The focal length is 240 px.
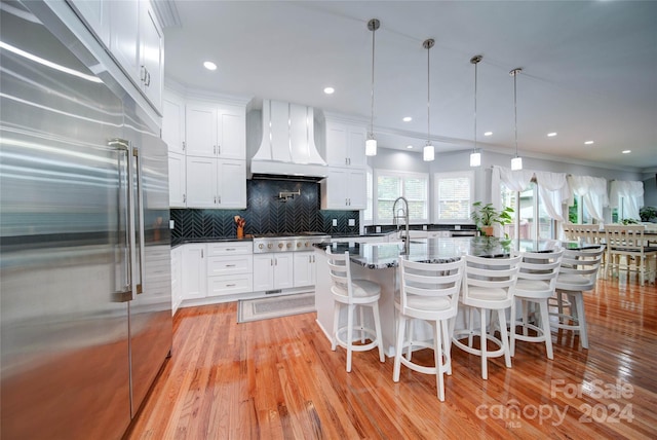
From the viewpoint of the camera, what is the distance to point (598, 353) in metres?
2.07

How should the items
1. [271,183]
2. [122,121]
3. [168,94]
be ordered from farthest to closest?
[271,183] > [168,94] > [122,121]

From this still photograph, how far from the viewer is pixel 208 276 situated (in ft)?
10.6

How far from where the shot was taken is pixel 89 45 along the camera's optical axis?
114 cm

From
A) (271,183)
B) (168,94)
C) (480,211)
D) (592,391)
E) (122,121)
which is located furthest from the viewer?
(480,211)

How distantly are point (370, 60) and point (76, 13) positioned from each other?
2.38m

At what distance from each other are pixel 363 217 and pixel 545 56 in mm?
3121

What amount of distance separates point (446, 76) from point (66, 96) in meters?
3.41

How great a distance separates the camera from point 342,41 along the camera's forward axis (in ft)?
7.69

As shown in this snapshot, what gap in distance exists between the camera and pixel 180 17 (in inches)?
81.4

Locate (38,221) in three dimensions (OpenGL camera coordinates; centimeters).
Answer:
(-93, 0, -78)

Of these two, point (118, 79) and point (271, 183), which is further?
point (271, 183)

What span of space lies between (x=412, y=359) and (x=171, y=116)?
12.5ft

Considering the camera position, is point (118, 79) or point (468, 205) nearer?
point (118, 79)

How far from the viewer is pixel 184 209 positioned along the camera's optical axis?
3.54 meters

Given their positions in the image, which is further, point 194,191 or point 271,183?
point 271,183

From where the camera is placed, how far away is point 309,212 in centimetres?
433

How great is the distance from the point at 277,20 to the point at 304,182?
243cm

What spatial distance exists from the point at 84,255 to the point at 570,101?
5.61 m

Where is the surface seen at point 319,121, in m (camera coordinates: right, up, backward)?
(-0.15, 1.69, -4.18)

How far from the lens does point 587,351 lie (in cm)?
210

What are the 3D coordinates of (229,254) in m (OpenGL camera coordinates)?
(-1.36, -0.47, -3.33)

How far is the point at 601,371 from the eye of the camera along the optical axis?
1.82 meters
